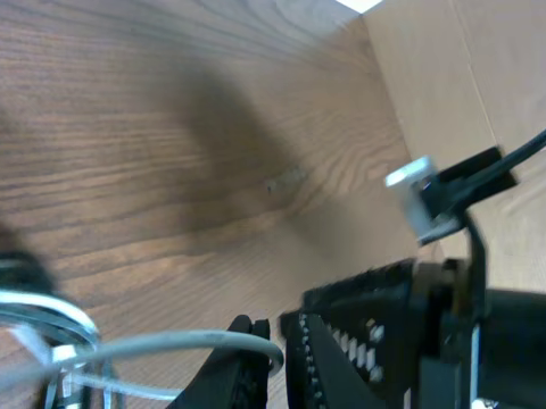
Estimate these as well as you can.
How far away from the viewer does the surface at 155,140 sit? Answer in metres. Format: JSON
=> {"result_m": 0.299}
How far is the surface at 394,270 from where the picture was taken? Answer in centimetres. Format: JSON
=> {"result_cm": 21.8}
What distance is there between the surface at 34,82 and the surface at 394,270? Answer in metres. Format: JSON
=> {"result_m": 0.255}
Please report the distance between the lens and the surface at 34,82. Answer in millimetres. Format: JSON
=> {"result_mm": 238}
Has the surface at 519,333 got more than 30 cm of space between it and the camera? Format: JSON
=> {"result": false}
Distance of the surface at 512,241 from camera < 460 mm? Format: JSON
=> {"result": false}
